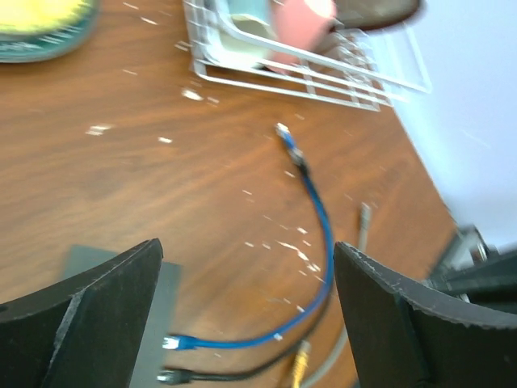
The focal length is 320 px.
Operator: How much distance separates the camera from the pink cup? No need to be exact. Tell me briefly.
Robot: Around 40 centimeters.
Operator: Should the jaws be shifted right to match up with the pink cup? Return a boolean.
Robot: True
